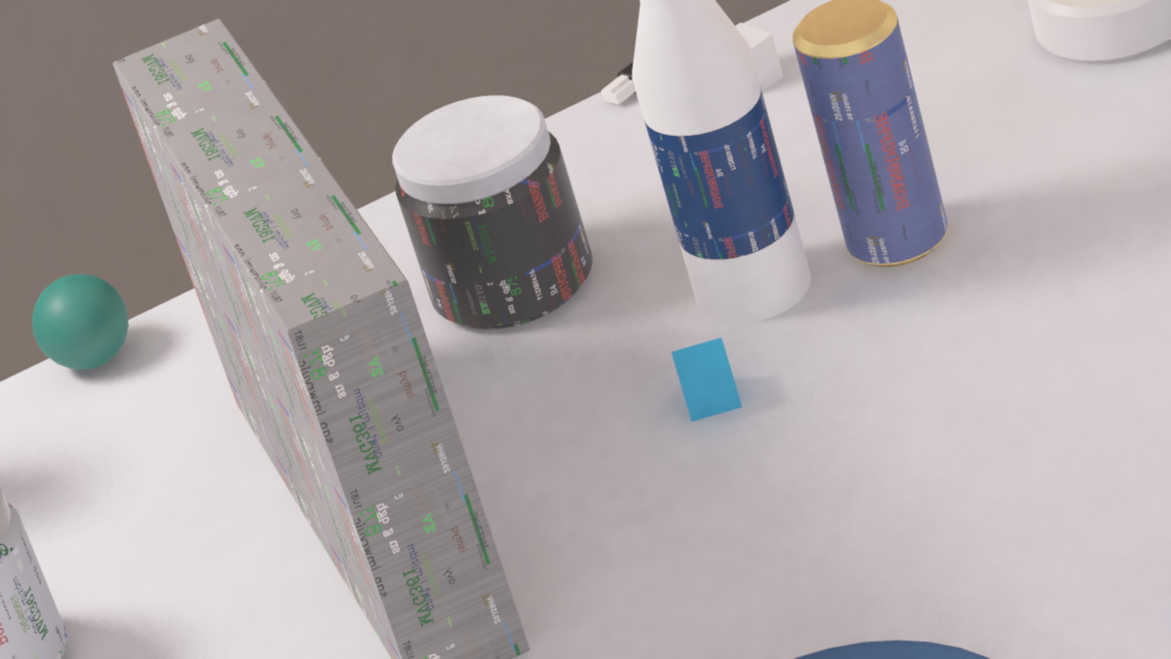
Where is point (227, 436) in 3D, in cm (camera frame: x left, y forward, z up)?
(18.4, 221.9, -5.5)

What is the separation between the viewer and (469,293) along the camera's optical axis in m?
2.22

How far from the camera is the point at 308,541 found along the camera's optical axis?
2125 millimetres

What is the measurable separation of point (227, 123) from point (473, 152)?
193 millimetres

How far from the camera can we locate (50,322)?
227.6 cm

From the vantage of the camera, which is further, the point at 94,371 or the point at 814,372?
the point at 94,371

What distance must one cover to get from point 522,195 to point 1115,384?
12.88 inches

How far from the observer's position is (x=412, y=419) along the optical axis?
192.6cm

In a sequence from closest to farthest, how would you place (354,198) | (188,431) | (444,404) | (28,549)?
(444,404), (28,549), (188,431), (354,198)

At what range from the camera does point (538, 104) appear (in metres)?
2.82

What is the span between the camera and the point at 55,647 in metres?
2.08

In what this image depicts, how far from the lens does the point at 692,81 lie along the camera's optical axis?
6.915 ft

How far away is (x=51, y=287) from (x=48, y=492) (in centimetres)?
12.6

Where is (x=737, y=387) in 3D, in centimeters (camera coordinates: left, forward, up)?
(-7.5, 214.1, -2.9)

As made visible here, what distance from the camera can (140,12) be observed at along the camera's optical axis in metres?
2.66

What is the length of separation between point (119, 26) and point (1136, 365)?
2.719 ft

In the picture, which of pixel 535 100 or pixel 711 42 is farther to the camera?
pixel 535 100
